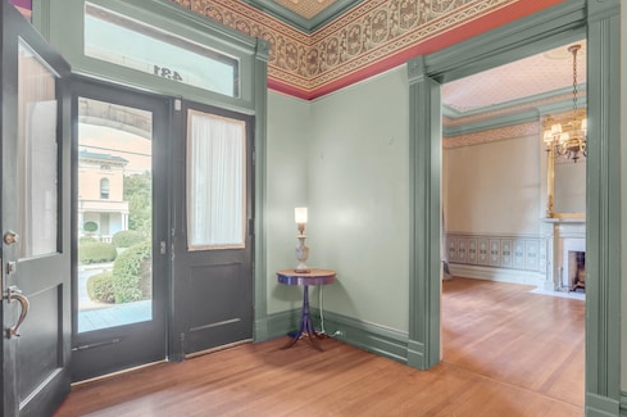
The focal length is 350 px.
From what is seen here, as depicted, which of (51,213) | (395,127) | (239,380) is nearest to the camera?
(51,213)

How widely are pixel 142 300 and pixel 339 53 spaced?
3.19 meters

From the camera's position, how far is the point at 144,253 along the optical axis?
3.06 metres

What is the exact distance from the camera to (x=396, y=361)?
3172 millimetres

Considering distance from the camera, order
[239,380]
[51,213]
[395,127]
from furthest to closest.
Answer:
[395,127] > [239,380] > [51,213]

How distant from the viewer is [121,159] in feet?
9.71

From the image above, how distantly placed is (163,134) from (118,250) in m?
1.10

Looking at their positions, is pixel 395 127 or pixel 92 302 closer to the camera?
pixel 92 302

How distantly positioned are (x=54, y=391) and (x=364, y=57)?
12.4ft

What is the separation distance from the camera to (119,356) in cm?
284

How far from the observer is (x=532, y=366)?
3100mm

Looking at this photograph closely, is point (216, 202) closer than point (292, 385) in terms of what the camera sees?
No

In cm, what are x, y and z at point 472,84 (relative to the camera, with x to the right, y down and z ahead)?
(265, -207, 602)

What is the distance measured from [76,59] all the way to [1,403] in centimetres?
231

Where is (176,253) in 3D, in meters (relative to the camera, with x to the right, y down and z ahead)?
(-1.25, 0.41, 3.13)

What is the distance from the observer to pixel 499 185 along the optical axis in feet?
24.3

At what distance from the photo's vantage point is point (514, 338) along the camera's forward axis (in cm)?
384

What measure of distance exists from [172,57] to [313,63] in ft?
5.36

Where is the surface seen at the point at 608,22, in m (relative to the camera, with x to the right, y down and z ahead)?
(1.76, -1.11, 2.19)

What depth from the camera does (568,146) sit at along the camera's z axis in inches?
202

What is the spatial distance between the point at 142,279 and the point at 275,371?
141 centimetres

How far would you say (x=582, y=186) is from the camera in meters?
6.29
